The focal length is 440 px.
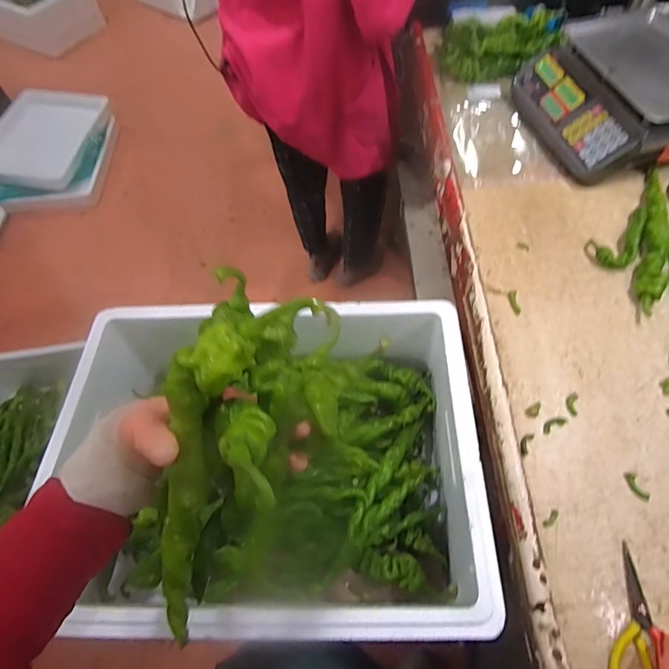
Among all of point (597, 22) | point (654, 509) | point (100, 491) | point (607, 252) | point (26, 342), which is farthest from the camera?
point (26, 342)

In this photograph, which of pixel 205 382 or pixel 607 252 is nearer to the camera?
pixel 205 382

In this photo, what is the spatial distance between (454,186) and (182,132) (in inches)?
84.53

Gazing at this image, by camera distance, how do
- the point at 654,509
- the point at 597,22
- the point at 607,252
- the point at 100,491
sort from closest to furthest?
the point at 100,491 < the point at 654,509 < the point at 607,252 < the point at 597,22

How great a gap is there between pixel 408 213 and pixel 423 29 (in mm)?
489

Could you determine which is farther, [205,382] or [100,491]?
[100,491]

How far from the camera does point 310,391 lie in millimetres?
361

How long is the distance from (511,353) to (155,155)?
2.23 m

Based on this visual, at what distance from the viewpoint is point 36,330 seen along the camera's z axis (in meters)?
1.75

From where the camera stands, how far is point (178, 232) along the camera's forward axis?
211.5 cm

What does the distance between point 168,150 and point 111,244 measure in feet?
2.18

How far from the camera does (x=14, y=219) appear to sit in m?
2.10

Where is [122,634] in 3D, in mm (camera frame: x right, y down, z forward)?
(-243, 347, 528)

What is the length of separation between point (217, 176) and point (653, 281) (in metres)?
2.02

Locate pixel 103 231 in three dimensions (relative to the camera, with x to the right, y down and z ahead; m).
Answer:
(-1.059, -0.480, 2.067)

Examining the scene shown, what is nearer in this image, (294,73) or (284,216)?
(294,73)

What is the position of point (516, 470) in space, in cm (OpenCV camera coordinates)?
(24.2, 18.0, 57.6)

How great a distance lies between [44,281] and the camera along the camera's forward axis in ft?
6.09

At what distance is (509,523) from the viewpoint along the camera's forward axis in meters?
0.56

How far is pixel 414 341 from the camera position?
773 millimetres

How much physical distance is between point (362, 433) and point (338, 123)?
2.461 ft

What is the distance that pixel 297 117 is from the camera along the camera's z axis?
3.326 feet

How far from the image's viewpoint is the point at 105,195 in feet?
7.14
